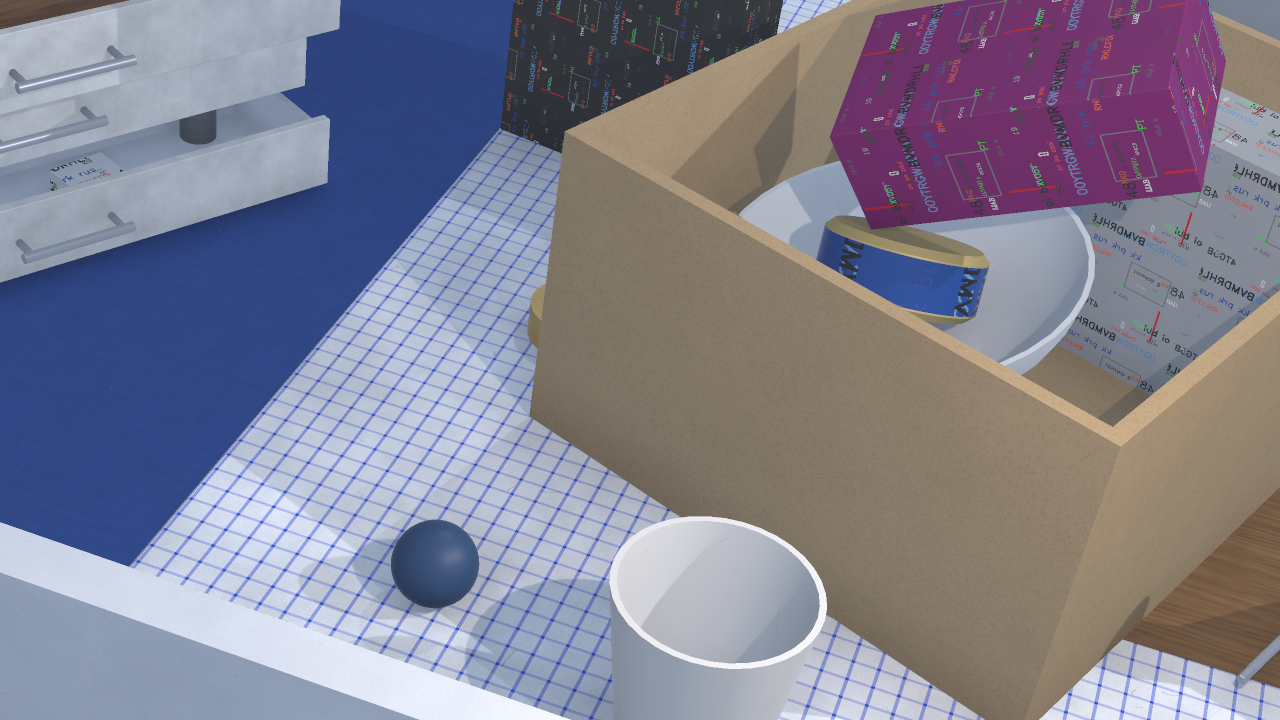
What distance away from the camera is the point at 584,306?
970 mm

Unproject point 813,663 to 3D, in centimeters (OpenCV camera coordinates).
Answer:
(7.9, 13.9, 91.5)

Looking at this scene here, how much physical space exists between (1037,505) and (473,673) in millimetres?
256

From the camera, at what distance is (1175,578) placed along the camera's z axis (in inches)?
38.57

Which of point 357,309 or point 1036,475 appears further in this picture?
point 357,309

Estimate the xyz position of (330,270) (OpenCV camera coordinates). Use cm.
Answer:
(-34.2, -9.9, 221.7)

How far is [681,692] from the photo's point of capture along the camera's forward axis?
78.7cm

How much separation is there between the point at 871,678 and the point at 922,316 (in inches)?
7.17

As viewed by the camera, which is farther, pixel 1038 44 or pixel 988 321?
pixel 988 321

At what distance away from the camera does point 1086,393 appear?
3.635 ft

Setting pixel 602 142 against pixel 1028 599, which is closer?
pixel 1028 599

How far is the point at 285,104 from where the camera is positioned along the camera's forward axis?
2.33 metres

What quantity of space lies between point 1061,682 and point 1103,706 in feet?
0.10

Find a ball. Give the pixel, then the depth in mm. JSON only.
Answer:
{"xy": [435, 563], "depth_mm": 886}

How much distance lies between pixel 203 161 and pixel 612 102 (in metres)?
1.09

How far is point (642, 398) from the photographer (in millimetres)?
968

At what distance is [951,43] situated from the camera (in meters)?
0.98

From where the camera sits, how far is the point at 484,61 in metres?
2.64
